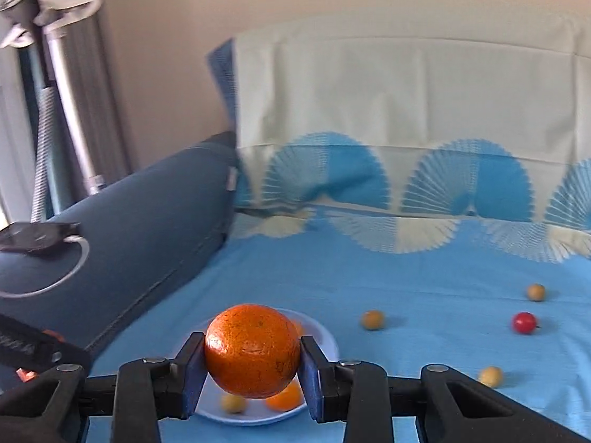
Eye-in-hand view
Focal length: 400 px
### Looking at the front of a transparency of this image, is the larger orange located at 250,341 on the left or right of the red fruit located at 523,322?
left

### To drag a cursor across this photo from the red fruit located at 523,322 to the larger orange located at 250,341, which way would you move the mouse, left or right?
left

